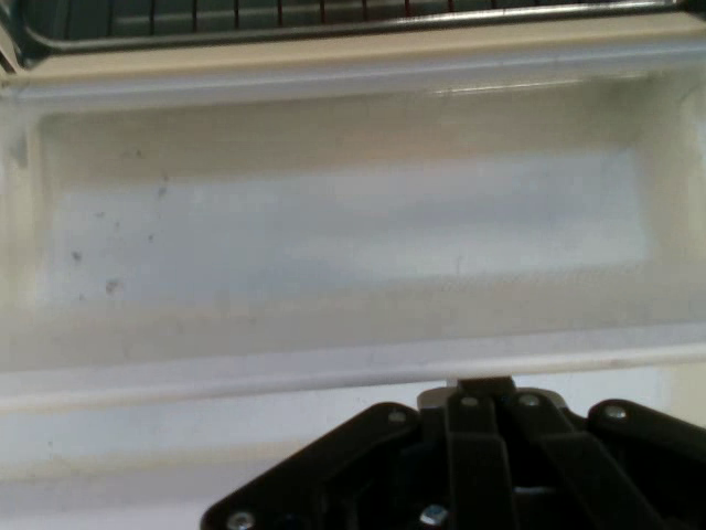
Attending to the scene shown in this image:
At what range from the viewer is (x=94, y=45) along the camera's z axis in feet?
1.156

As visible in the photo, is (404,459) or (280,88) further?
(280,88)

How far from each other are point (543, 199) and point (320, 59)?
5.59 inches

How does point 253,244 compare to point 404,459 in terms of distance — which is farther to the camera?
point 253,244

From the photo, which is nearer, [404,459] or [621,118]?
[404,459]

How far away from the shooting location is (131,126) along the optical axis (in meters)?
0.393

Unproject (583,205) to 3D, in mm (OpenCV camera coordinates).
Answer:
(125, -32, 365)

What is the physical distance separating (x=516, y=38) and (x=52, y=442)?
322 millimetres

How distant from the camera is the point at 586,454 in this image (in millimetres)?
109

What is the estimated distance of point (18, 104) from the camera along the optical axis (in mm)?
366

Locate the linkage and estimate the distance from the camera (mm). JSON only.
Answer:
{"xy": [473, 463], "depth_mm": 107}

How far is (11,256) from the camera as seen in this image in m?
0.361

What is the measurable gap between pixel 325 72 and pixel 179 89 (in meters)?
0.080

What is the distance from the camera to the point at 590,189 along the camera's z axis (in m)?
0.368

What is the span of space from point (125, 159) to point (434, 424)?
0.305m

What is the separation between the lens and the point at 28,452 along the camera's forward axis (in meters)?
0.354

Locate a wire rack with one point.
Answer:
(331,17)

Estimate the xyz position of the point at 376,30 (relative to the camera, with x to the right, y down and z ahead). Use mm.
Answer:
(12, -124, 356)

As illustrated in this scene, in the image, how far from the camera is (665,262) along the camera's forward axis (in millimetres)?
353
